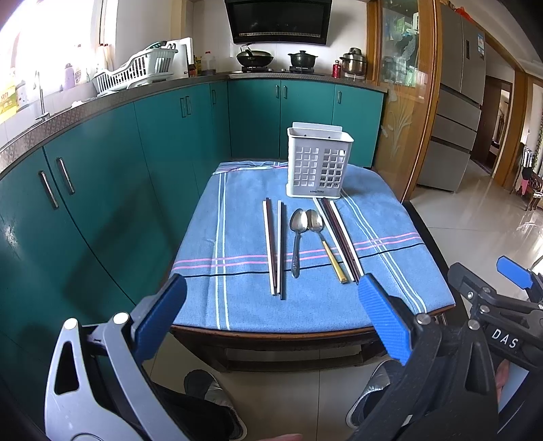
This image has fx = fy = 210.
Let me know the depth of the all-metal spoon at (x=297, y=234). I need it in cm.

Maybe 41.6 centimeters.

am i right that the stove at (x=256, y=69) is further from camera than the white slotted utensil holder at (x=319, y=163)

yes

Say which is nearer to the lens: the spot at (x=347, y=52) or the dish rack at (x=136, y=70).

Pretty sure it's the dish rack at (x=136, y=70).

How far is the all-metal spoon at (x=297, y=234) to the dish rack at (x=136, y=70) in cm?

approx 94.6 centimeters

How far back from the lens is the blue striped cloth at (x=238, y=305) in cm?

About 29.5 centimeters.

